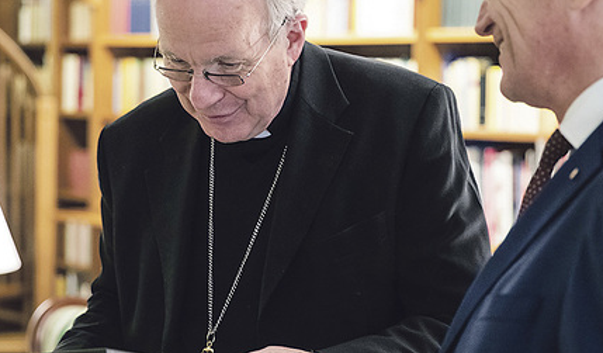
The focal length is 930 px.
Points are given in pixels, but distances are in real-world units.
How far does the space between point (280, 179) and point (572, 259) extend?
736 mm

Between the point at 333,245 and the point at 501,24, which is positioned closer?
the point at 501,24

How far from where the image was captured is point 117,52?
4.99 meters

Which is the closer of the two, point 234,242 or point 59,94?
point 234,242

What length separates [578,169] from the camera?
91 centimetres

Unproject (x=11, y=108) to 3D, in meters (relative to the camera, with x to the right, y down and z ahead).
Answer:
(-1.68, -0.39, 5.39)

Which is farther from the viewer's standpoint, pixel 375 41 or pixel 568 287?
pixel 375 41

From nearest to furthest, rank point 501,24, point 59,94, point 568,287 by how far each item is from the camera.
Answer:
point 568,287
point 501,24
point 59,94

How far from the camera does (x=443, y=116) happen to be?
1517 mm

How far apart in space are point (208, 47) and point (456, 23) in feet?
8.72

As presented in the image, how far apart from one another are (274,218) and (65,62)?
13.2 feet

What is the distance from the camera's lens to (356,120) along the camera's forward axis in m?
1.54

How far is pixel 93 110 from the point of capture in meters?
4.89

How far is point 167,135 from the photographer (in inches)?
65.3

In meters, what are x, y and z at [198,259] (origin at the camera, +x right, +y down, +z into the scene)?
(-0.17, 0.14, 1.58)

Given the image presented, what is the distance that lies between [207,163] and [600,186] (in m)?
0.90

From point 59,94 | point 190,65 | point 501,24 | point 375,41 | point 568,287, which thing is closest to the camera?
point 568,287

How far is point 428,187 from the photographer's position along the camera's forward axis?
146 centimetres

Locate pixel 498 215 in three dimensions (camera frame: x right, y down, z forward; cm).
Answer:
(81, 16, 383)

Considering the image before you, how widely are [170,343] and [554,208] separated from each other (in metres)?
0.80

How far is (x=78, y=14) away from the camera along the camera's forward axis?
202 inches

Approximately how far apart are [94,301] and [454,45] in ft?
8.63

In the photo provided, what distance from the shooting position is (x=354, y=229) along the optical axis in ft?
4.82
